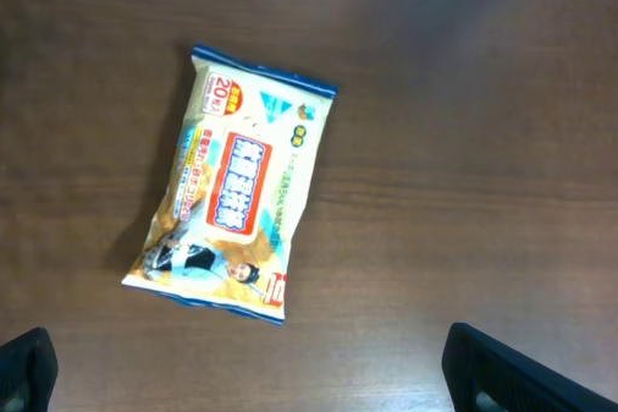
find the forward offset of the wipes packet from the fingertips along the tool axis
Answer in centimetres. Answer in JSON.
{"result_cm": 23.2}
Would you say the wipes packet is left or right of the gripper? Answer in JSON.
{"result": "left"}
